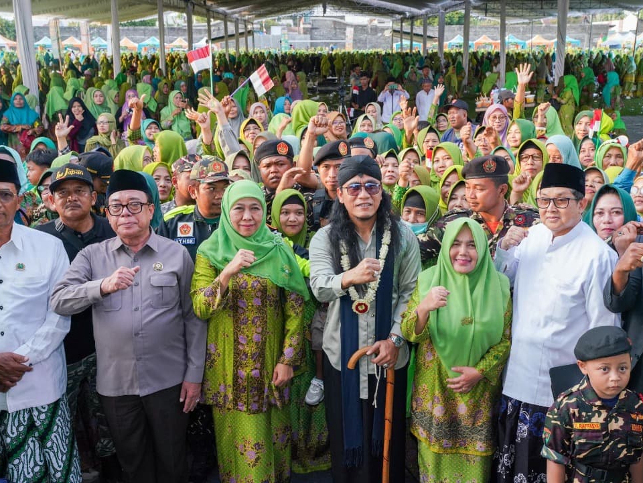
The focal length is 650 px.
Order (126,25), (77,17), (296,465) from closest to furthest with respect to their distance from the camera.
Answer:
(296,465)
(77,17)
(126,25)

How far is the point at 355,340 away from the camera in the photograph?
2.76m

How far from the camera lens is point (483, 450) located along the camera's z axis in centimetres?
279

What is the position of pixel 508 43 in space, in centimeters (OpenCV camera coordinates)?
(1457, -1545, 5011)

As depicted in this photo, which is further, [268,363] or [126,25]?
[126,25]

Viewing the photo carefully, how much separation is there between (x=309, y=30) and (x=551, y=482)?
6319 cm

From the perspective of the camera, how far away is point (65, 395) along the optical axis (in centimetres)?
304

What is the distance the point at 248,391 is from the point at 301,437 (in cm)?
63

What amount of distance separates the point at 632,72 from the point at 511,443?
20578 mm

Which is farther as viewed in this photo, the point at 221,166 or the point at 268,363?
the point at 221,166

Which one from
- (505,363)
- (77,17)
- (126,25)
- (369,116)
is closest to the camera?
(505,363)

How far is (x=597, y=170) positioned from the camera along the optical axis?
4.24 meters

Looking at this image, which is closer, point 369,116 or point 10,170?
point 10,170

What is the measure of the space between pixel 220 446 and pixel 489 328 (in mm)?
1370

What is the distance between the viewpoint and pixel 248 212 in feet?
9.36

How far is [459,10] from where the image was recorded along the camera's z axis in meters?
27.8

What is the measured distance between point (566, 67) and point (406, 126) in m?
15.6

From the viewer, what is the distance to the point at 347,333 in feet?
9.05

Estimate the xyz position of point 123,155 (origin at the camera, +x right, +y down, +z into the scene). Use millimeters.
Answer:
(-1618, -699, 5316)

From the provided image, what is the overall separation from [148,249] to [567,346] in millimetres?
1828

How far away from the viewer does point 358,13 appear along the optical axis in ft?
115

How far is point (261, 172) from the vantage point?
162 inches

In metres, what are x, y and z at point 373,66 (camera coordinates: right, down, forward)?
(1.73, -5.82, 21.41)
